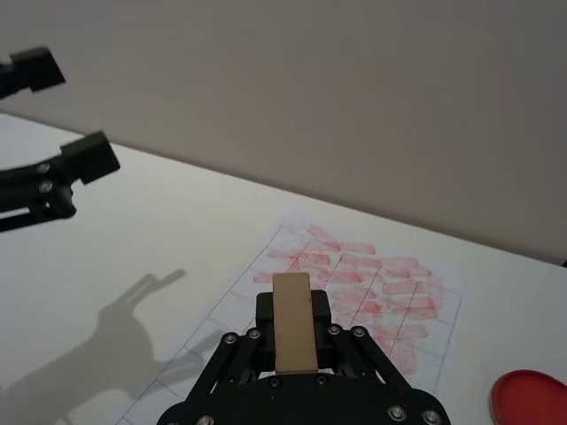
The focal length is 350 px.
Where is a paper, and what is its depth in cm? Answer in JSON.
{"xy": [402, 296], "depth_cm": 32.4}
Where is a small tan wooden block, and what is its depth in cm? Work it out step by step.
Pixel: (296, 350)
Endpoints: (274, 323), (313, 322)
Apparent size = sqrt((313 - 274)**2 + (323 - 322)**2) = 39 px
Actual size ~ 1.7 cm
Depth = focal length * actual size / apparent size = 350 * 1.7 / 39 = 15.3 cm
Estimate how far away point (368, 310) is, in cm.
31.5
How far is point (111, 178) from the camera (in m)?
0.457
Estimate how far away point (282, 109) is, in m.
0.385
